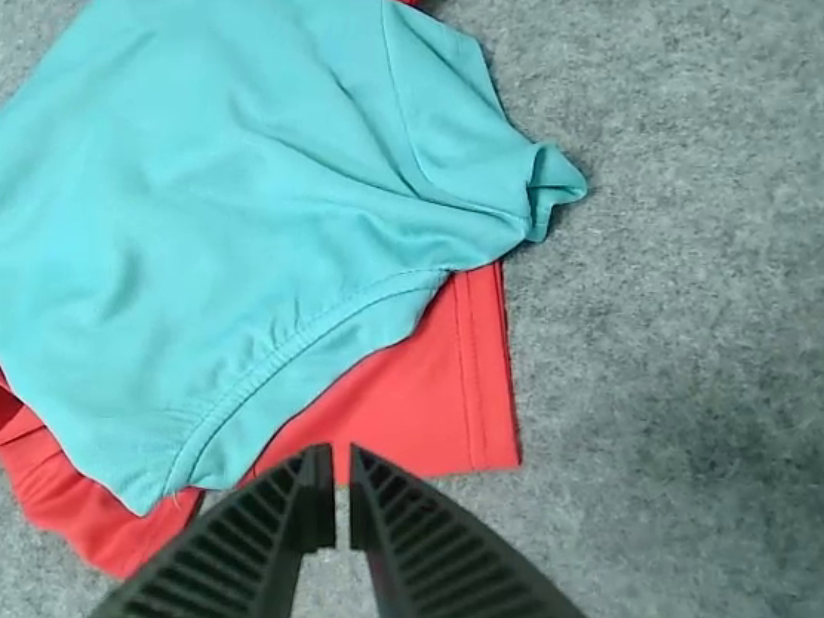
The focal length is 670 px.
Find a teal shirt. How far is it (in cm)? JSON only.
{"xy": [224, 215], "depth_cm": 29.3}
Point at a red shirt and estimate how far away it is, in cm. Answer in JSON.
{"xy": [409, 414], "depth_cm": 26.2}
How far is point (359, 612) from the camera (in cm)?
25.2
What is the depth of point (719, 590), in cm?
21.9
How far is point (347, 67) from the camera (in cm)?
28.6
